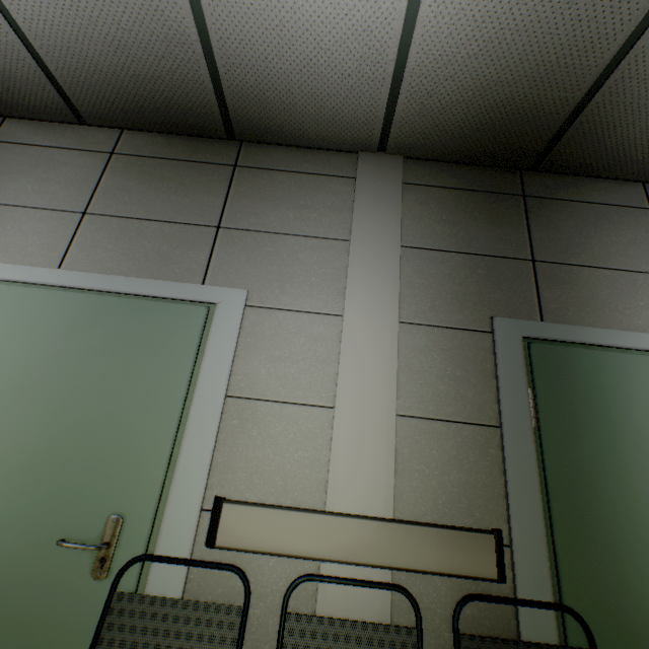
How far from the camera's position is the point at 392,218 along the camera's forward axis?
196cm

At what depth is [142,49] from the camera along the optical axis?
1.72 meters

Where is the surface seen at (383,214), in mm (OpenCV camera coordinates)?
(360, -669, 1972)

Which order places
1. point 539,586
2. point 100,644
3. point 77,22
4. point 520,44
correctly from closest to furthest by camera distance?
point 100,644 < point 539,586 < point 520,44 < point 77,22

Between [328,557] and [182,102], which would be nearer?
[328,557]

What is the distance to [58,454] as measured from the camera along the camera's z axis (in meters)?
1.44

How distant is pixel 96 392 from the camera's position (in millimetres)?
1546

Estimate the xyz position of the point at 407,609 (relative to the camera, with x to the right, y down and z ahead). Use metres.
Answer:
(0.33, 1.15, 1.30)

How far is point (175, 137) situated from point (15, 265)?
4.06 ft

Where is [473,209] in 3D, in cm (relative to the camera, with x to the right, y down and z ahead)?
(93, -72, 204)

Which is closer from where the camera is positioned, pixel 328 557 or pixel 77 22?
pixel 328 557

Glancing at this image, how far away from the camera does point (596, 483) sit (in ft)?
4.82

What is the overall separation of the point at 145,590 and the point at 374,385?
4.10 feet

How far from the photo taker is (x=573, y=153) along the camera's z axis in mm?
2004

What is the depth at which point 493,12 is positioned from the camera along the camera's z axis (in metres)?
1.43

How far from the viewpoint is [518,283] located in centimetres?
186

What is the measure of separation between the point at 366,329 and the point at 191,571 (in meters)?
1.30

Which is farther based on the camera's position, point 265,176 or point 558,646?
point 265,176

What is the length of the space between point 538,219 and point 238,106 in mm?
1969

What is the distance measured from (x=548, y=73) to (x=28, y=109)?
309cm

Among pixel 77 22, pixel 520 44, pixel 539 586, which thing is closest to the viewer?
pixel 539 586

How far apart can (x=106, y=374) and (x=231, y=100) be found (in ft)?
5.53

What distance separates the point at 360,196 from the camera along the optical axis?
2.02 meters
